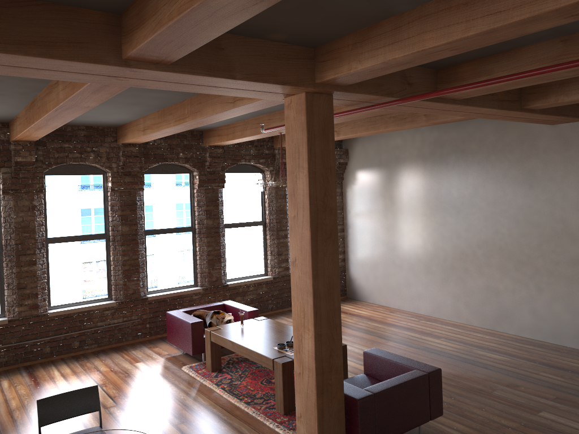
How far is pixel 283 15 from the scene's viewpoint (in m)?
3.08

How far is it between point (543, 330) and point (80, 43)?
23.3 feet

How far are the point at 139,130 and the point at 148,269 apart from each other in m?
2.51

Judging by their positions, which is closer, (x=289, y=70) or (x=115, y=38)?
(x=115, y=38)

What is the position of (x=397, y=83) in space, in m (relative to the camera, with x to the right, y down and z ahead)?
(0.95, -0.97, 4.37)

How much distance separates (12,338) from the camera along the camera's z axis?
6920 millimetres

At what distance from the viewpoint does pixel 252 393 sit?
18.7 feet

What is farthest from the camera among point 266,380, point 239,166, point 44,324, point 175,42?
point 239,166

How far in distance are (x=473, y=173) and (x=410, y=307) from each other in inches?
109

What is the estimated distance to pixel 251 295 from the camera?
919 cm

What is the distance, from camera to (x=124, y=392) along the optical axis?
233 inches

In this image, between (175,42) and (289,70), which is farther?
(289,70)

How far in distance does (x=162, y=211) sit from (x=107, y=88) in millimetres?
4879

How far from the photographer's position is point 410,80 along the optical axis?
14.7 feet

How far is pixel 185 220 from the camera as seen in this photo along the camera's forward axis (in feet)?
28.4

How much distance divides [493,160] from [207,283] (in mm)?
5107

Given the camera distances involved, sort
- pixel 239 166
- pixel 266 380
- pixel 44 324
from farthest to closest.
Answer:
pixel 239 166 → pixel 44 324 → pixel 266 380

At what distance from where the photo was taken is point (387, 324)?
27.5ft

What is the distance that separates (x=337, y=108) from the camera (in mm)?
5807

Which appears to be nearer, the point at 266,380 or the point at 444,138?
the point at 266,380

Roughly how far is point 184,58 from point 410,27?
4.69ft

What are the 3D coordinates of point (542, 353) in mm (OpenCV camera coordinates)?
(3387, 2137, 6704)

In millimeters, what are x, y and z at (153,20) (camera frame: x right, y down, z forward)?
(-690, -882, 2541)
